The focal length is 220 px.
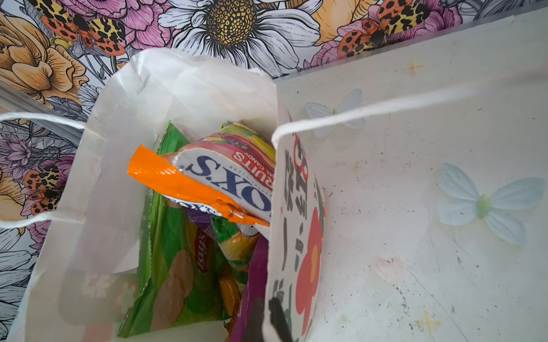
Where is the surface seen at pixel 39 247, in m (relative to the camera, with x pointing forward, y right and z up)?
(0.569, -0.657, -0.200)

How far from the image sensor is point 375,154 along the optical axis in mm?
356

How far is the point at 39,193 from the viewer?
1.940 ft

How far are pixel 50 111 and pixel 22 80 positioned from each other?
0.348 feet

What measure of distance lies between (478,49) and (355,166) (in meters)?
0.263

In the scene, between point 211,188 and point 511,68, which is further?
point 511,68

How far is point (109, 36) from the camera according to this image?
441 millimetres

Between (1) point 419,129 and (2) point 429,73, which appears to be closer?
(1) point 419,129

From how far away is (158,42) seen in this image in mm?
453

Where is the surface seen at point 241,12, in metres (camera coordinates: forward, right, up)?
(0.404, -0.059, 0.262)

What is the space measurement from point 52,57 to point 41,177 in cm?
33.3

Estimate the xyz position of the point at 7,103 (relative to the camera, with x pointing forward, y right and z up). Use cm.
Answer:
(55.8, -69.8, 16.7)

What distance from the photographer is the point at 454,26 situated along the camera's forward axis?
43.0 cm

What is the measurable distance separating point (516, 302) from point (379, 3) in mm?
437

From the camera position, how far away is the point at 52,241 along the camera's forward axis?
13.0cm

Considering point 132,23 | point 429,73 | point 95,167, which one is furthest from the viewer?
point 132,23

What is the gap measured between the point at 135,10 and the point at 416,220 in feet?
1.849

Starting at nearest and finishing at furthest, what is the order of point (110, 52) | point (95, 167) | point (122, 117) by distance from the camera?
point (95, 167) → point (122, 117) → point (110, 52)

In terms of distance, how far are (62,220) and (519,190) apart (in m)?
0.465

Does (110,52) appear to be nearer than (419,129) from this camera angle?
No

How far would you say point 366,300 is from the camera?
10.99 inches

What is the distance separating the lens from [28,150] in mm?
588

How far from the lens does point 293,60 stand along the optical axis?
0.487m
